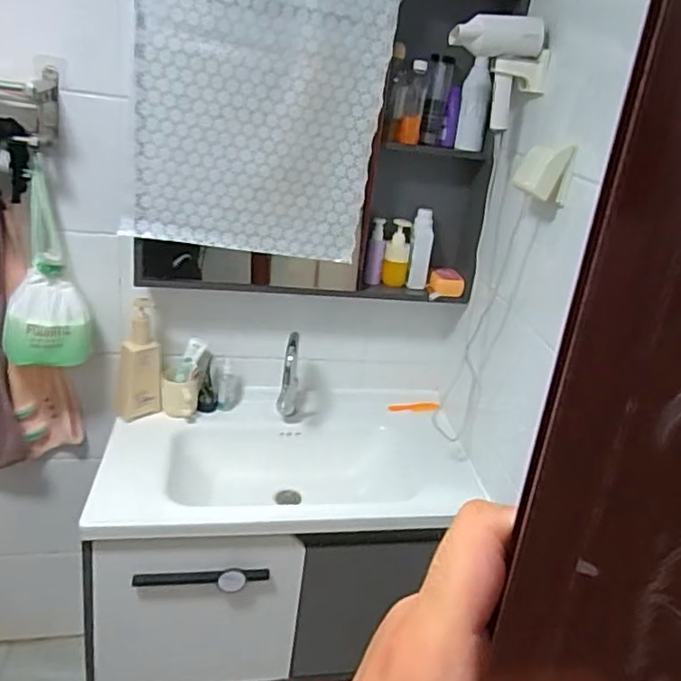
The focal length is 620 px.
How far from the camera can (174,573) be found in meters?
1.206

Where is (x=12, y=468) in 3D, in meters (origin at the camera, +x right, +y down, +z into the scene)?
(-0.790, 0.305, 1.562)

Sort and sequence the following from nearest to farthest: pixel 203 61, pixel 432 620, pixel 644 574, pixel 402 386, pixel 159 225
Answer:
pixel 644 574, pixel 432 620, pixel 203 61, pixel 159 225, pixel 402 386

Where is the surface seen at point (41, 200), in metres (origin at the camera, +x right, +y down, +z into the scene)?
(-0.612, -0.289, 1.288)

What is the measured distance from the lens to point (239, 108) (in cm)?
117.7

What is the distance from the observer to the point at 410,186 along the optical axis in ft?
4.511

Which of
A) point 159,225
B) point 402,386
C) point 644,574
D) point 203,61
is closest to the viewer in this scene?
point 644,574

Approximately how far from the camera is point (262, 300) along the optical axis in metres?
1.388

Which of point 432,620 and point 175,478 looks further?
point 175,478

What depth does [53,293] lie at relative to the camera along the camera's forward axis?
1.313 m

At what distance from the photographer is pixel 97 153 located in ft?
4.224

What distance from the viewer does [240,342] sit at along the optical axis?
4.951 feet

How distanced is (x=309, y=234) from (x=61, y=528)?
1011 millimetres

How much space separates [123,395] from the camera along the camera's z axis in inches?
55.46

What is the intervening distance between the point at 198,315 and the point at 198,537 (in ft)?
1.605

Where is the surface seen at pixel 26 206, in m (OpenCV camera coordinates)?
(-0.634, -0.274, 1.272)

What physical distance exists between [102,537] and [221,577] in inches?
9.21

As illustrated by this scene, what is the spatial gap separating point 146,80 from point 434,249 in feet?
2.339

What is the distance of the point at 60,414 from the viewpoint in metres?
1.491

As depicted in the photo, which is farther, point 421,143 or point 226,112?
point 421,143

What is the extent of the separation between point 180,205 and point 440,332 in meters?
0.683

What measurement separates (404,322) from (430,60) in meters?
0.594

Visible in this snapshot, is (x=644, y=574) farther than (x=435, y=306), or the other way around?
(x=435, y=306)
